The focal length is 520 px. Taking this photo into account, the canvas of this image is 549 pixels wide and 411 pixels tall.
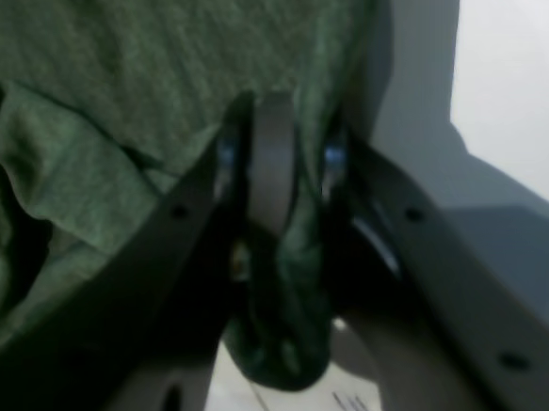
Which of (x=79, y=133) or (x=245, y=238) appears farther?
(x=79, y=133)

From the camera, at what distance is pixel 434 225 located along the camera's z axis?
80 millimetres

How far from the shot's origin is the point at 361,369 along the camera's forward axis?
0.146 meters

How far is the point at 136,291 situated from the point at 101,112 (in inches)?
4.23

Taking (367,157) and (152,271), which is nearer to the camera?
(152,271)

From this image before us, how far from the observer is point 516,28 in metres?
0.090

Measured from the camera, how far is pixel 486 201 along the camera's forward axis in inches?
4.14

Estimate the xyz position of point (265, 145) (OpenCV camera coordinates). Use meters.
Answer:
(-0.002, -0.011, 0.094)

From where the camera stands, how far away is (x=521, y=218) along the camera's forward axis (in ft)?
0.335

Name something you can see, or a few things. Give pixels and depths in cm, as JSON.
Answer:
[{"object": "t-shirt", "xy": [68, 24], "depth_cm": 15.4}]

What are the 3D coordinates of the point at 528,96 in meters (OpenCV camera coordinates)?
(0.047, -0.020, 0.093)

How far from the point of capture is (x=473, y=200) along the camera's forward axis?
0.107 meters

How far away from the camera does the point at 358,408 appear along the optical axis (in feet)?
0.507

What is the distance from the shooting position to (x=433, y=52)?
0.330 feet

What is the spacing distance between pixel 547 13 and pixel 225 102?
73mm

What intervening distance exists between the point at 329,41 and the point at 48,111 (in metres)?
0.116

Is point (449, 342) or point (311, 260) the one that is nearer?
point (449, 342)

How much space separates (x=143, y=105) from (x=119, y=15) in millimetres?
25
